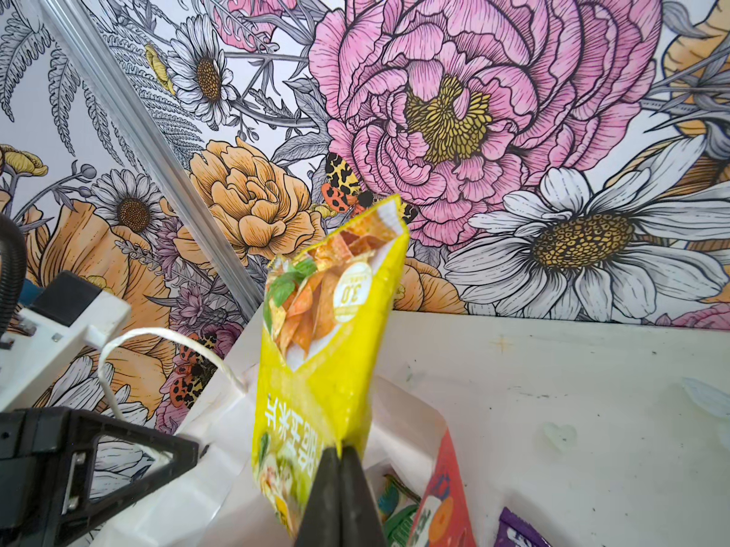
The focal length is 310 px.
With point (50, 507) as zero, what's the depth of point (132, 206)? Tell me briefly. 36.5 cm more distance.
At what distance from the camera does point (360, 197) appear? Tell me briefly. Somewhere near 48.2 cm.
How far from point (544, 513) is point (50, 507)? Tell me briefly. It's about 41.9 cm.
